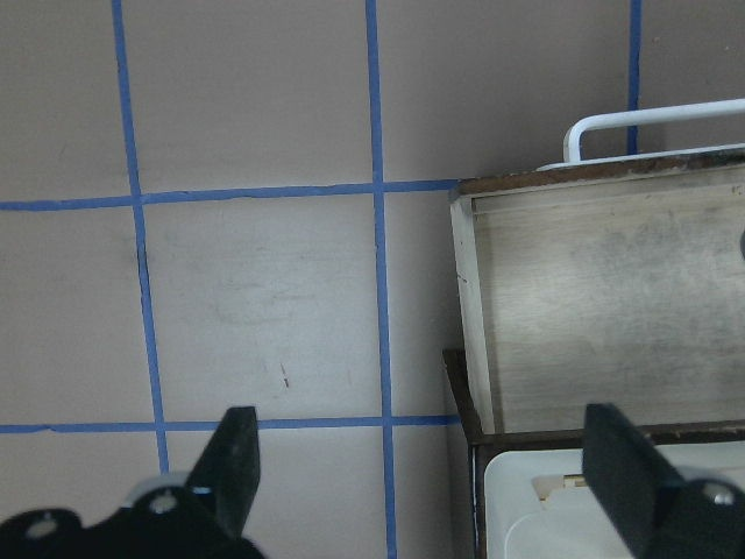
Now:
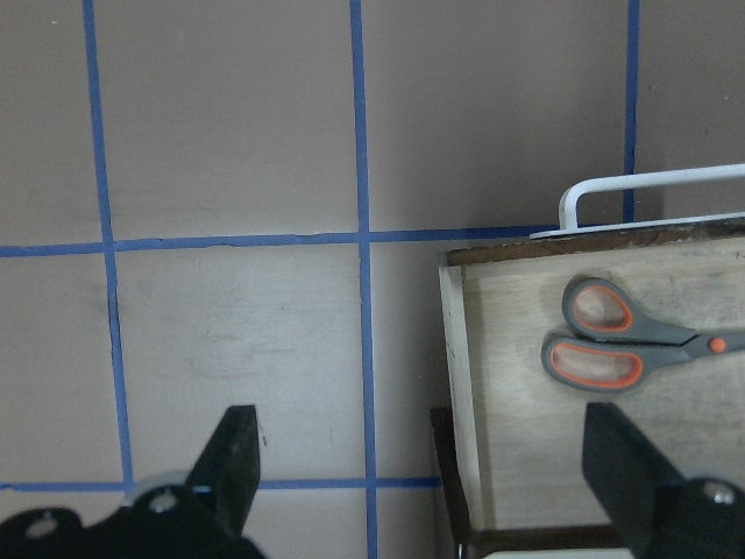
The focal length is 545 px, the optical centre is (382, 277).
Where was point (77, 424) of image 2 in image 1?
[110, 369]
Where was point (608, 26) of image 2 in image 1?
out of view
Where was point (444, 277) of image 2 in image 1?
[455, 210]
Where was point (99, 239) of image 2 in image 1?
[128, 192]
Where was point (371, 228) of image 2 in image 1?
[385, 179]
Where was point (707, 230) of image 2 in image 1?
[702, 160]
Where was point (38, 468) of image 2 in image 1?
[75, 411]
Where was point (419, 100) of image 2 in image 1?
[430, 54]
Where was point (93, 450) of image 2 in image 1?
[126, 393]
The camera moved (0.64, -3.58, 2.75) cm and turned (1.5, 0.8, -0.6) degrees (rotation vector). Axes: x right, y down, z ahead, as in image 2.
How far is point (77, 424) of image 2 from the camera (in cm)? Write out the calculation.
In image 1: (110, 369)
Lens distortion: small
Corrected for the turn = (110, 369) rotated by (-1.5, -0.8, 0.6) degrees = (98, 382)
Parallax in y = 382 - 424 = -42 px
Pixels from centre = 382 - 277 = 105 px
Depth = (focal length * move down - pixels from centre * move ahead) / parallax = (545 * (-3.58) - 105 * 2.75) / (-42) = (-1951.1 - 288.75) / (-42) = -2239.85 / (-42) = 53.3 cm
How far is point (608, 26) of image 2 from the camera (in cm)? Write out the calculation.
In image 1: out of view, so can't triangulate
Depth by eye ~ 47.3 cm
